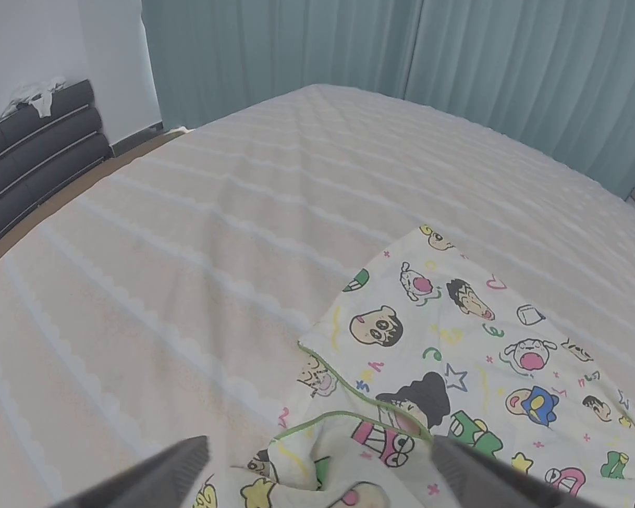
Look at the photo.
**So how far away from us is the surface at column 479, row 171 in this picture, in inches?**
Approx. 20.9 in

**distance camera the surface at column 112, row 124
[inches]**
Approx. 58.7 in

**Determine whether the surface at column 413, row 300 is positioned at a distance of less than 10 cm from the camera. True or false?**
False

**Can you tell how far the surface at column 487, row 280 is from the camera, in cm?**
Approx. 28.0 cm

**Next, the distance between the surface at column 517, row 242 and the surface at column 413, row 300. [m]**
Approx. 0.240 m

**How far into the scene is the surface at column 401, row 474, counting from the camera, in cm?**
Approx. 13.3 cm

